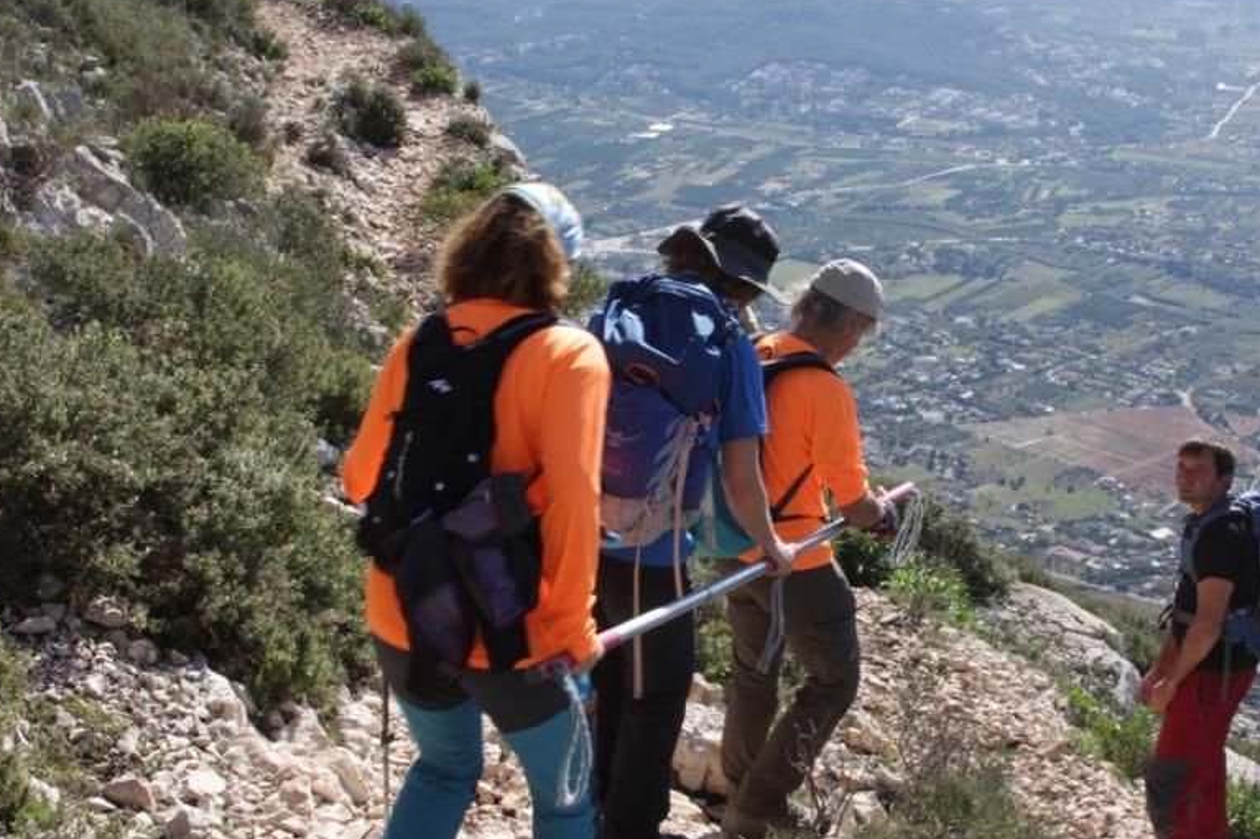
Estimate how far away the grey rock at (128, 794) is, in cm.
361.9
